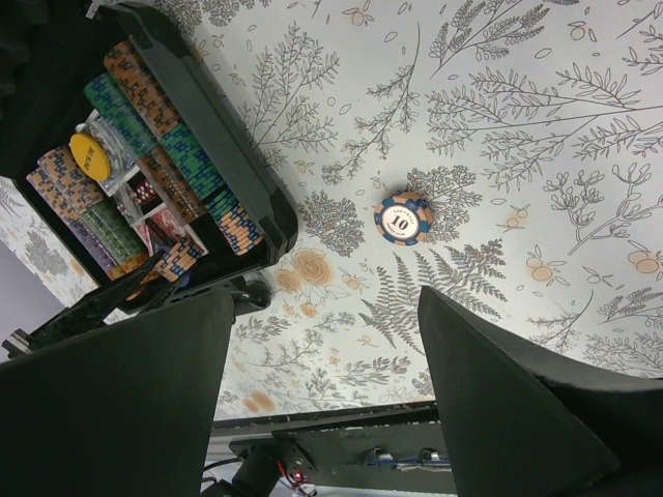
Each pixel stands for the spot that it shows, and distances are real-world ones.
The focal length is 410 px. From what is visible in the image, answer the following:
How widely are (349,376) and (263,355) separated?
0.12 metres

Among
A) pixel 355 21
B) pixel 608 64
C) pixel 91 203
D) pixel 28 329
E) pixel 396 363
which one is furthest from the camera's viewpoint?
pixel 28 329

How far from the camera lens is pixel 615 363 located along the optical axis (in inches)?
11.33

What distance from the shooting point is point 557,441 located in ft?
0.20

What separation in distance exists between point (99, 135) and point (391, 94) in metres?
0.28

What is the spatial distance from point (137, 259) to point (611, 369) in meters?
0.46

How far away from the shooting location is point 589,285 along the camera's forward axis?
0.27 meters

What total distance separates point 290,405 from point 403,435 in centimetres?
16.4

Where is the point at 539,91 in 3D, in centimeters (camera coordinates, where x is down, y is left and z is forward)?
(-8.7, -11.5, 22.1)

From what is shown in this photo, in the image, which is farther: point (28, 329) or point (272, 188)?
point (28, 329)

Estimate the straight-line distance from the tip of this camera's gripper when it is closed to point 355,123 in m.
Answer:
0.17

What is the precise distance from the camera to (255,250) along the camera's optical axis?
1.127 ft

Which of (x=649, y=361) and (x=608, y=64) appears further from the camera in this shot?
(x=649, y=361)

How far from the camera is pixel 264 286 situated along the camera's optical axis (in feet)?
1.41

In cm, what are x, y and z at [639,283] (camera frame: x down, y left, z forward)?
(2.1, -19.3, 25.0)

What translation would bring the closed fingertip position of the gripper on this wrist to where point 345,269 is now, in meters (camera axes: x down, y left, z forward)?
(0.000, -0.016, 0.215)

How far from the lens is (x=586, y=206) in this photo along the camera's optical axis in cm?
24.1

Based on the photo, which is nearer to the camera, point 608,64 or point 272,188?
point 608,64

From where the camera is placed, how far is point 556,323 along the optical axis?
293 mm

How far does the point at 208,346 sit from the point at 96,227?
394 mm

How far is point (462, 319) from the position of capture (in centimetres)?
10.7

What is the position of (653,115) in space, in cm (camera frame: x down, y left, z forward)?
(-6.8, -16.4, 20.4)

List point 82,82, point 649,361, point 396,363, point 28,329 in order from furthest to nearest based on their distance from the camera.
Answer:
1. point 28,329
2. point 396,363
3. point 82,82
4. point 649,361

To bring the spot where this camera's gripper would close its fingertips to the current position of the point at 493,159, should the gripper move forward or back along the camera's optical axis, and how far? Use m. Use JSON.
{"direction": "forward", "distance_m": 0.103}

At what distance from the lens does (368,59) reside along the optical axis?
25.5 centimetres

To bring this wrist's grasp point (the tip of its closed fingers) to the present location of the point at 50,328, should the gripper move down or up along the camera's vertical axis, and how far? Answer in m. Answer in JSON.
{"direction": "down", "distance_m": 0.033}
